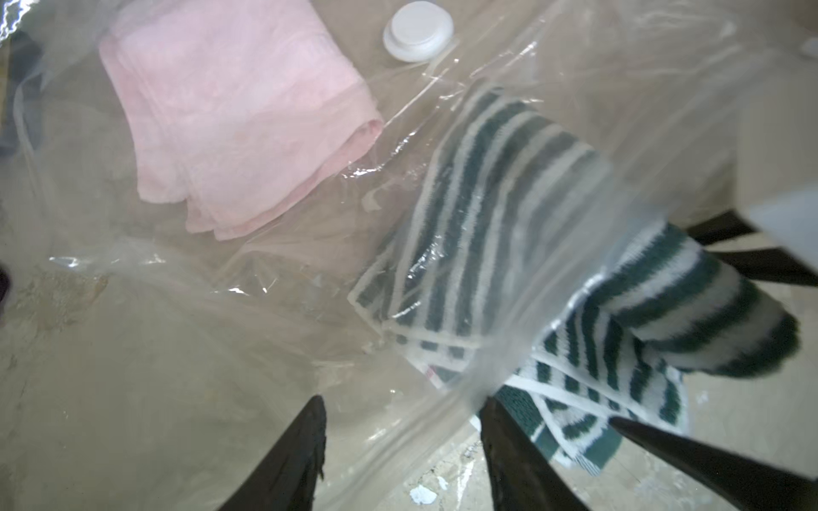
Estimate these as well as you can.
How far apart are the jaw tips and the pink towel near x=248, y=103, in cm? Around 22.2 centimeters to the pink towel.
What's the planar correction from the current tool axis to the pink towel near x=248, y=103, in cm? You'd move 11.6 centimeters to the left and 8.4 centimeters up.
